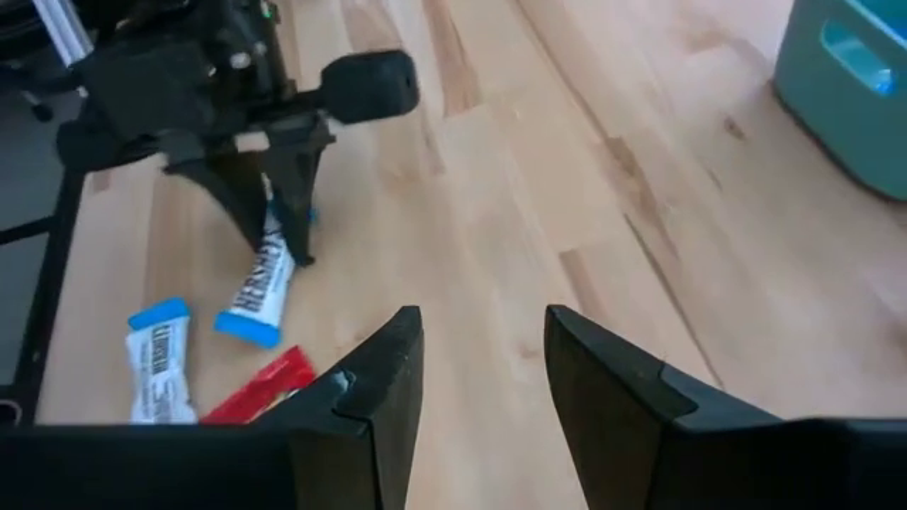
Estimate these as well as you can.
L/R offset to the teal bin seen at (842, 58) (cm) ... 18 to the right
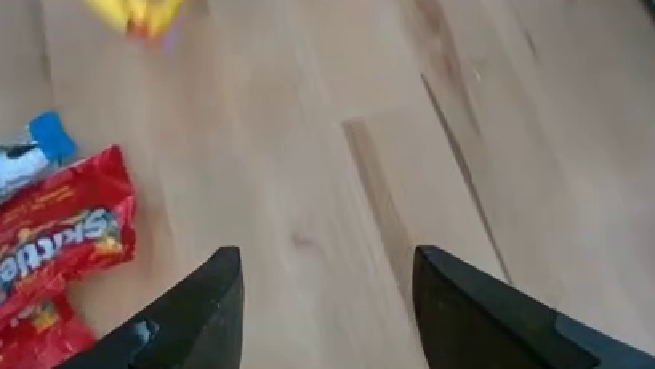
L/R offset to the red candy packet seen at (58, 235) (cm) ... 11 to the left
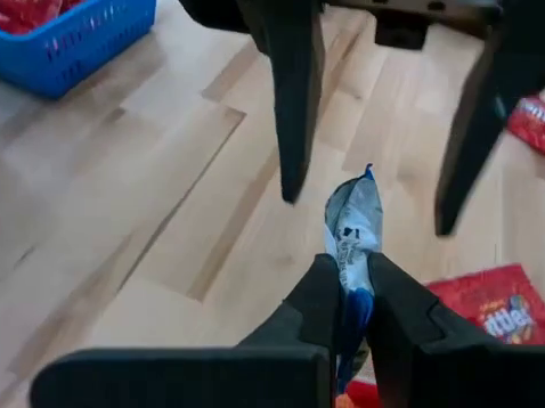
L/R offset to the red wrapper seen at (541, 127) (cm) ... 21 to the right
